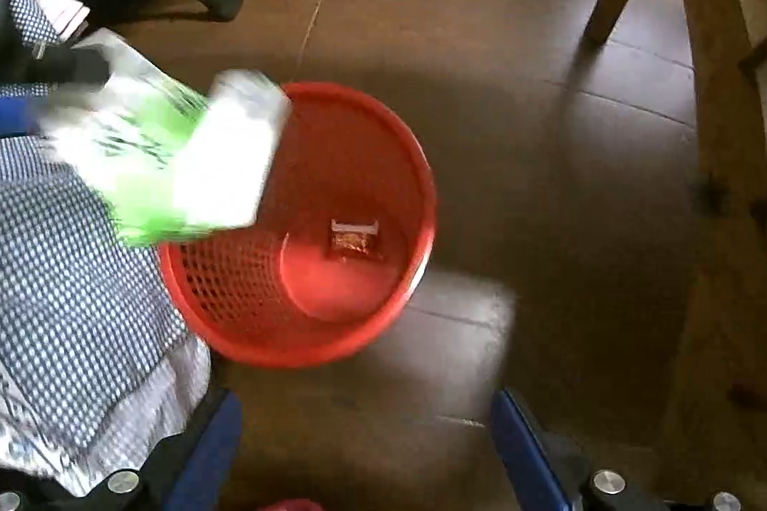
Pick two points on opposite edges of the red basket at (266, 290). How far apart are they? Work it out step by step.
True size ≈ 20.2 cm
Opposite edges: (223, 354), (402, 122)
Size in the image = √((402 - 223)² + (354 - 122)²) = 293 px
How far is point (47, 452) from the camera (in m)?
0.178
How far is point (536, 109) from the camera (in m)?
0.462
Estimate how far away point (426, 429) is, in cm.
44.3
